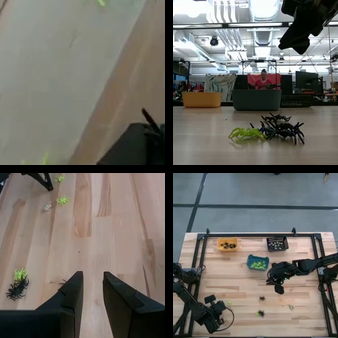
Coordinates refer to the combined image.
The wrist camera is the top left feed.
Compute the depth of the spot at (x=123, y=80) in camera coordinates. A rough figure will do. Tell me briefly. About 110 millimetres.
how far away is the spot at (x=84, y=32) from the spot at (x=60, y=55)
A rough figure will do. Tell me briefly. 12 millimetres
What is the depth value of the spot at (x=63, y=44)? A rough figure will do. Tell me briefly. Maybe 115 millimetres.
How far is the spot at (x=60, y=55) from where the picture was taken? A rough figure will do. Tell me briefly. About 116 millimetres.
